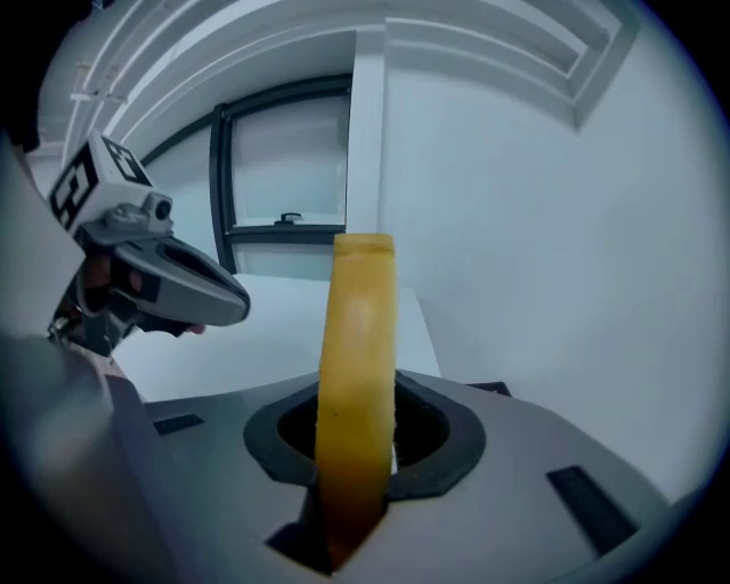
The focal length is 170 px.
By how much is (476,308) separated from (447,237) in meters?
0.341

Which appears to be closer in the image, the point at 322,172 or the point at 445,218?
the point at 445,218

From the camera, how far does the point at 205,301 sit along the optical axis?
0.103 metres

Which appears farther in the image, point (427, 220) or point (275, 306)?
point (427, 220)

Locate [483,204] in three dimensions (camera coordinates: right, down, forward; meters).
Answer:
(0.421, -0.304, 0.516)

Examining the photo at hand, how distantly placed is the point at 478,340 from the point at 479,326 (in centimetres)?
8.7

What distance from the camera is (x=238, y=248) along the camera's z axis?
1031 millimetres

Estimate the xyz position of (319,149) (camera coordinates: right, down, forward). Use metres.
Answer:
(-0.245, -0.736, 0.751)

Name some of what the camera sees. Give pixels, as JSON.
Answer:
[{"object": "bread", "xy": [355, 342]}]

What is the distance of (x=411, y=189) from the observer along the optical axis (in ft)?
1.766

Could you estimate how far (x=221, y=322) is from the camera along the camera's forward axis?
0.119 metres

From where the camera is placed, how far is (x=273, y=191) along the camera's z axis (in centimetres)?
87.3

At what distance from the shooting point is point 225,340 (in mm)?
324

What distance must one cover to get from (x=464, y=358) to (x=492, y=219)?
0.686 m

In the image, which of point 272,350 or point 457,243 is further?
point 457,243

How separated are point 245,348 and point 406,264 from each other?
1.889ft

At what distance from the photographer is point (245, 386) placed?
0.240 meters

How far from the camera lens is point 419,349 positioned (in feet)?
1.231
